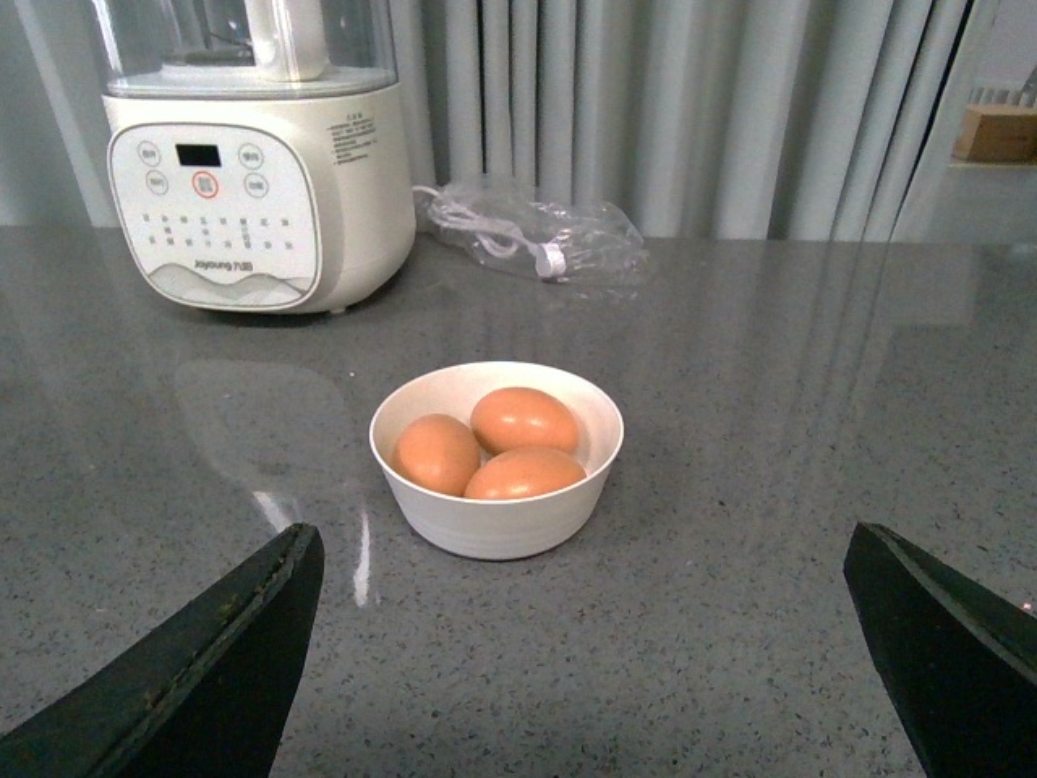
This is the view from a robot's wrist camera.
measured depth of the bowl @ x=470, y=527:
0.267 m
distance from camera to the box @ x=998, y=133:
0.704 m
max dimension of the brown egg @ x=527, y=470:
0.050 m
